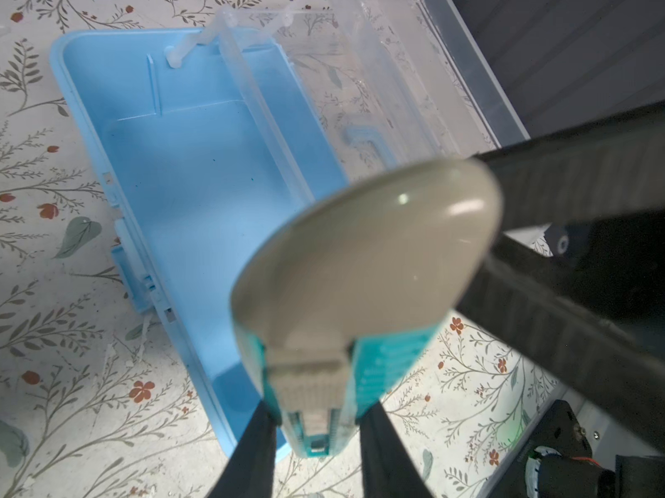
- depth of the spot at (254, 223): 25 cm
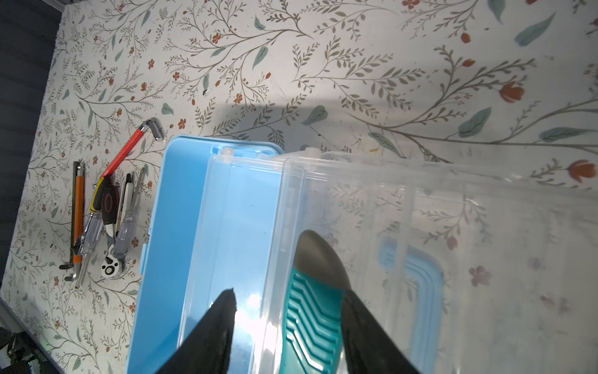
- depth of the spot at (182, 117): 33 cm
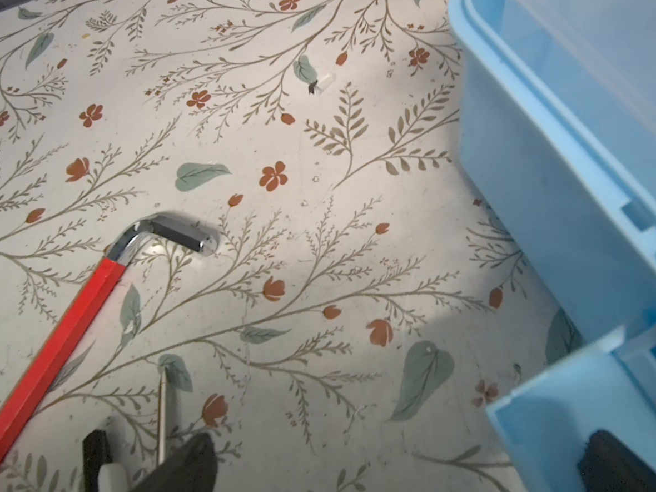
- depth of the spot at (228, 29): 27 cm
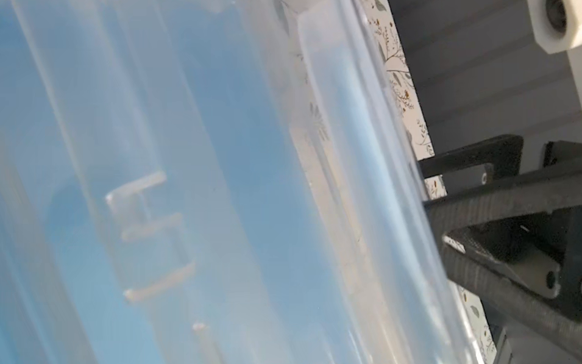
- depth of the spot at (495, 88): 55 cm
